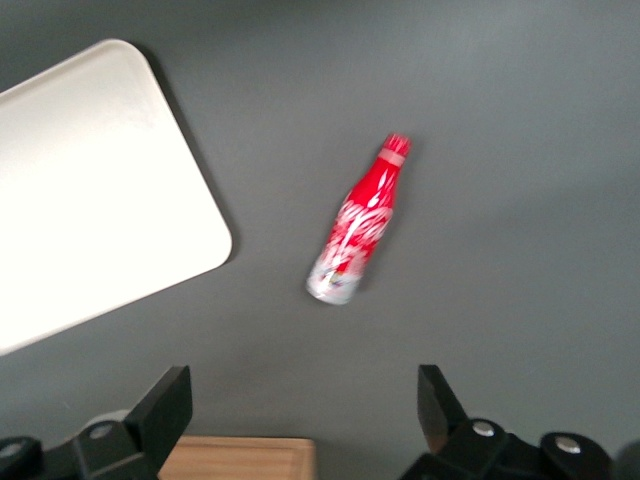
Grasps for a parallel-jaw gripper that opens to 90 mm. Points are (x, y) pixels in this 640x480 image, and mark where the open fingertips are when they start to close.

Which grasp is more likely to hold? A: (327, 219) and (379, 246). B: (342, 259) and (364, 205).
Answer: A

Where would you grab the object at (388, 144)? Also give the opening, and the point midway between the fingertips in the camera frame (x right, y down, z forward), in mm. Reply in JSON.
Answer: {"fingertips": [[330, 206], [390, 232]], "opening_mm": 72, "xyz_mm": [40, -23, 425]}

